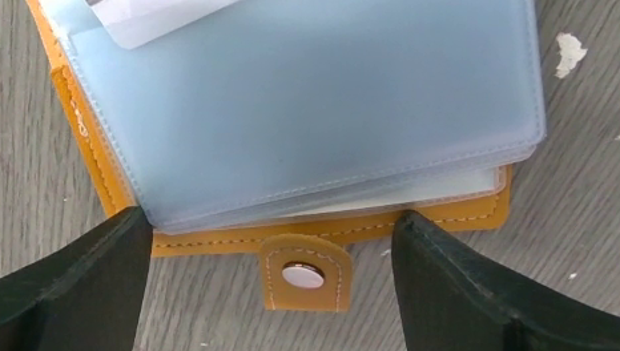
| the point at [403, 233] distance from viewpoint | 0.14 m |
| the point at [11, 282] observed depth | 0.09 m |
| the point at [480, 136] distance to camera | 0.12 m |
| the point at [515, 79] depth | 0.11 m |
